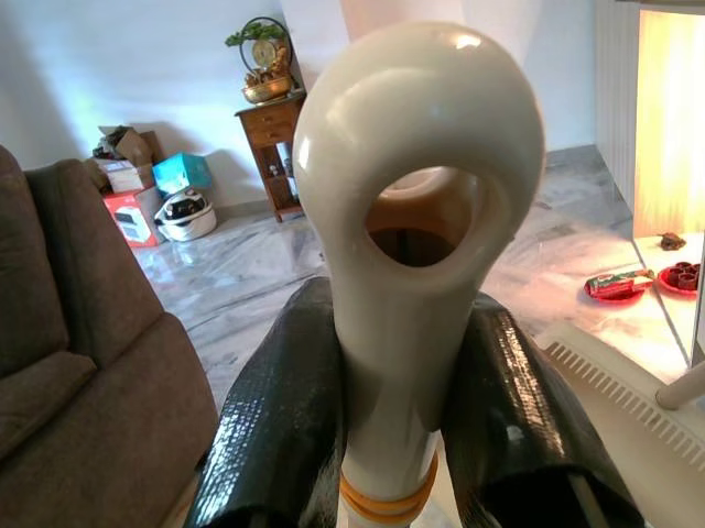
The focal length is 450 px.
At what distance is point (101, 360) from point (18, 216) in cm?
28.8

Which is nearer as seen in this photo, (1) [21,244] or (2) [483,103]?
(2) [483,103]

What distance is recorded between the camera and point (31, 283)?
76.5cm

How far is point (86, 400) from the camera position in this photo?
2.605ft

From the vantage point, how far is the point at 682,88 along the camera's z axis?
1268mm

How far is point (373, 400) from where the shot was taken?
0.241 ft

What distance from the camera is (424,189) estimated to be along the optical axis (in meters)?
0.069

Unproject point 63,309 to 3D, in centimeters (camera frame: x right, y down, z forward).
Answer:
(-53.0, 8.7, 81.1)

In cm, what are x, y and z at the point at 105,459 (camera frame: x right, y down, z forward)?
(-45.2, 35.6, 80.6)

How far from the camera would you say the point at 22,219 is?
76.1cm

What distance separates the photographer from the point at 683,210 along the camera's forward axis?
141.6 cm

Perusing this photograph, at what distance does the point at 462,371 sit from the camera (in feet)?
0.234

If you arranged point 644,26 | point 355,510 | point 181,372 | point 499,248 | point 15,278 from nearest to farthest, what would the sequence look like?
point 499,248
point 355,510
point 15,278
point 181,372
point 644,26

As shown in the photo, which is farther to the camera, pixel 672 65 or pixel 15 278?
pixel 672 65

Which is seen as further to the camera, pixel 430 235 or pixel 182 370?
pixel 182 370

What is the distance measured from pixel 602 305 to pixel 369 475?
1.398 m

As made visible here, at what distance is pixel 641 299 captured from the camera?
126.8cm

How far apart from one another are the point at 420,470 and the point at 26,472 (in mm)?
901

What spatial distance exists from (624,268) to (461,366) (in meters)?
1.573

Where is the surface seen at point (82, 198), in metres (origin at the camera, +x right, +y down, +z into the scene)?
(-0.509, -0.118, 0.831)

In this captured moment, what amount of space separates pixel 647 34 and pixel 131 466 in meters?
1.669

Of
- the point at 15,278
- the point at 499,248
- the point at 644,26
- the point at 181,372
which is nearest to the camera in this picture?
the point at 499,248

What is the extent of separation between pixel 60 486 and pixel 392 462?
911 millimetres
